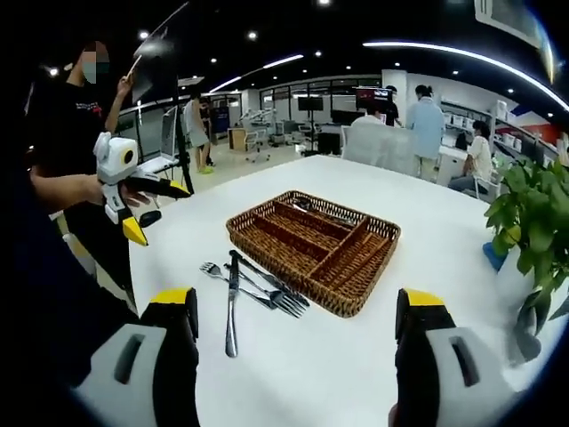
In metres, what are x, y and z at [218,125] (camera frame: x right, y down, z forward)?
(-2.669, -2.852, 5.766)

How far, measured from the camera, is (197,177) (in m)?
3.58

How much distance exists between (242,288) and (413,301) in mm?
314

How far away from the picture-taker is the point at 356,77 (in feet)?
14.05

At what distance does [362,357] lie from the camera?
197 millimetres

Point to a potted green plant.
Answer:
(532, 212)

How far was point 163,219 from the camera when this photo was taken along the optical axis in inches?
21.91

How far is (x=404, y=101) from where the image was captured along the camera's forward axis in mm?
3400

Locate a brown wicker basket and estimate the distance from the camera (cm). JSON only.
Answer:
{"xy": [363, 226], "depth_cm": 43.4}

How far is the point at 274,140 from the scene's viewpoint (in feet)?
17.62

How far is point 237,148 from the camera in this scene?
5.14 m

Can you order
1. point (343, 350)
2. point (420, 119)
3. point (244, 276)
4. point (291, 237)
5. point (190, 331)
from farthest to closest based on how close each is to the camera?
point (420, 119) > point (291, 237) > point (244, 276) > point (343, 350) > point (190, 331)

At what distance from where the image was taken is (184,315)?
0.229 ft

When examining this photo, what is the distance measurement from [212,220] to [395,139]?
102.3 centimetres

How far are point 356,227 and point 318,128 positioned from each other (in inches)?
199.68

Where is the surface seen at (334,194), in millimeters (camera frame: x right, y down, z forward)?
(149, -48, 684)

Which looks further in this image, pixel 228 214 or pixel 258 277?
pixel 228 214

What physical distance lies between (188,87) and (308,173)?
686.4 cm

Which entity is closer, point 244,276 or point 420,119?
point 244,276
